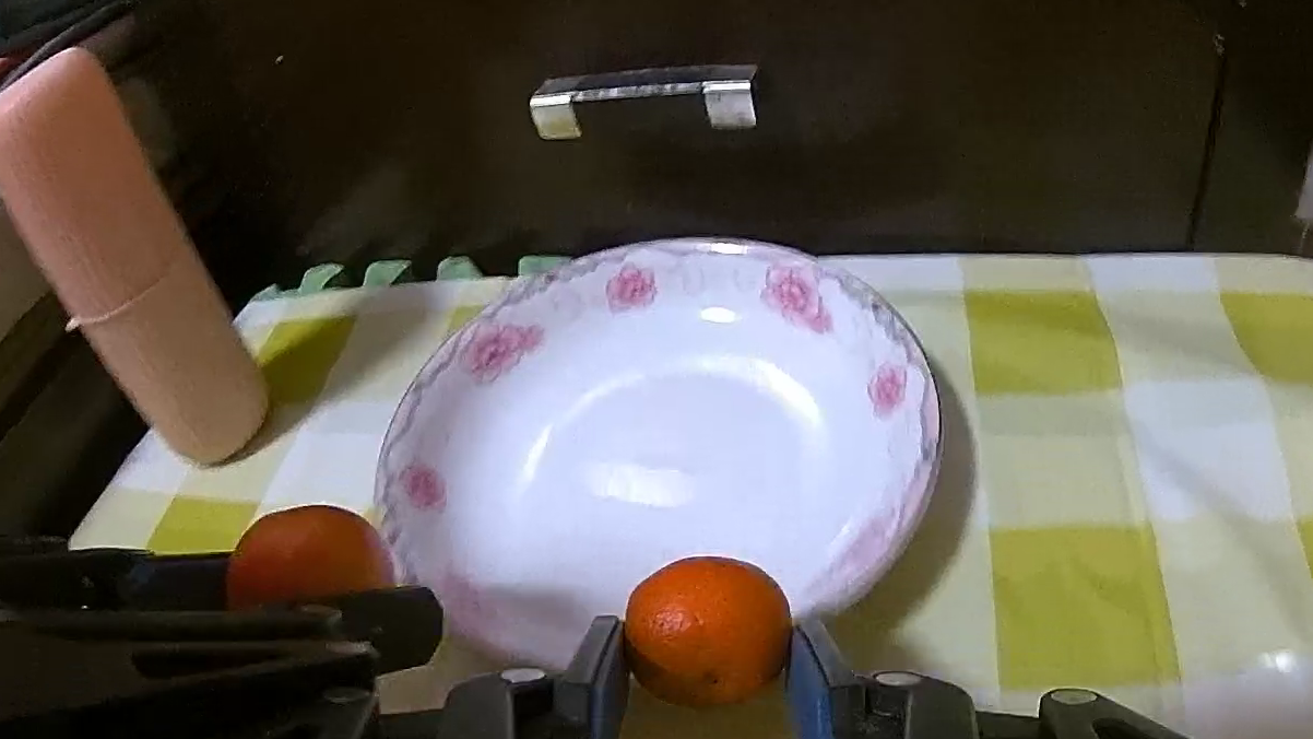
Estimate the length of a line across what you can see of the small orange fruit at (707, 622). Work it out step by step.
True size ~ 2.6 cm
Edges: (707, 558), (707, 705)
Size in the image = 705 - 558 = 147 px
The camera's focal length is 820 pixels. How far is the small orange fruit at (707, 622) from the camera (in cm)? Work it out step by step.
Depth = focal length * true size / size in the image = 820 * 2.6 / 147 = 14.5 cm
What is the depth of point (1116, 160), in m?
0.281
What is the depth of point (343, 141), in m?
0.352
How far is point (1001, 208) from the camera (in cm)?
31.2
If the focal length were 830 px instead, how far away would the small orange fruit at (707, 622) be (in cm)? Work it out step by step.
Depth = focal length * true size / size in the image = 830 * 2.6 / 147 = 14.7 cm
